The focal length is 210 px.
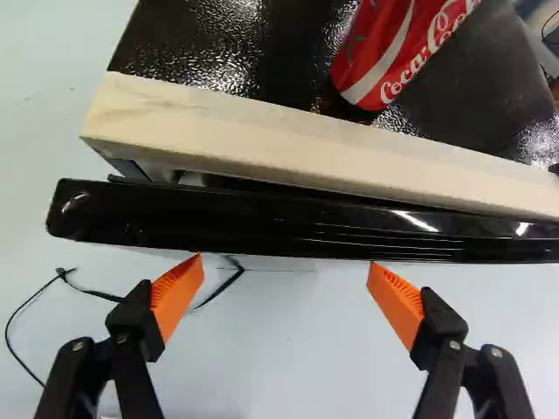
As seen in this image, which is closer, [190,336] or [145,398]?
[145,398]

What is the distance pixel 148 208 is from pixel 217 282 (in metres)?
0.734

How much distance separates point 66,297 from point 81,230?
2.817 feet

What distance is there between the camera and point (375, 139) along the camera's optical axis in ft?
0.550

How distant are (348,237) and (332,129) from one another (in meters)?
0.086

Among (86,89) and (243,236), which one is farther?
(86,89)

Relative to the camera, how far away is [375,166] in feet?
0.529

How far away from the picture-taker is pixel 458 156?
0.594 ft

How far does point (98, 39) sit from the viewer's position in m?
0.958

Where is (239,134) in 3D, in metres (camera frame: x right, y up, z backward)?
(-0.033, 0.059, -0.147)

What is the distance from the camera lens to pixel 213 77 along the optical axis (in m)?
0.161

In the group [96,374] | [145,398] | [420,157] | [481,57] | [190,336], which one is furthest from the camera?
[190,336]

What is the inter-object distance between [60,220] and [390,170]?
9.04 inches

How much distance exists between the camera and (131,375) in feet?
0.285

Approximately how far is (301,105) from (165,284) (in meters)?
0.167

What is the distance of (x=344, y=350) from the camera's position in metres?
0.905

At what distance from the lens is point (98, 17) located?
0.991 m

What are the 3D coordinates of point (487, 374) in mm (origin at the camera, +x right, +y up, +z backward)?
(94, -72, -93)

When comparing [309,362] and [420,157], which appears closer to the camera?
[420,157]

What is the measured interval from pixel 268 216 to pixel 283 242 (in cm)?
2.5

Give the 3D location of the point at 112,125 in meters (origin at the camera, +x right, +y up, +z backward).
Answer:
(-0.112, 0.060, -0.134)

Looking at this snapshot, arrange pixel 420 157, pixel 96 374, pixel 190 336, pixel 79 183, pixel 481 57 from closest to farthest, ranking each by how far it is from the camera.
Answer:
pixel 96 374 < pixel 79 183 < pixel 420 157 < pixel 481 57 < pixel 190 336

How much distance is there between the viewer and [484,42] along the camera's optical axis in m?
0.253
